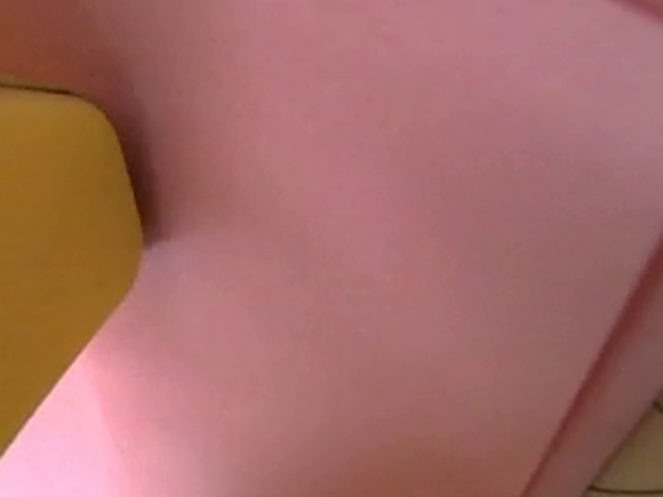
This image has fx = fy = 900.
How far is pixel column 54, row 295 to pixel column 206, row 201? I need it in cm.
Around 1.5 centimeters
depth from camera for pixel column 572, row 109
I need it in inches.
Around 2.1 inches
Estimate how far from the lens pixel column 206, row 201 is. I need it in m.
Around 0.072 meters
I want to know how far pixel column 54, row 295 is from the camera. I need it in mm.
Around 64 millimeters
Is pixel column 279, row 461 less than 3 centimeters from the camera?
Nope
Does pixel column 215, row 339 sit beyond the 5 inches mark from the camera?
Nope
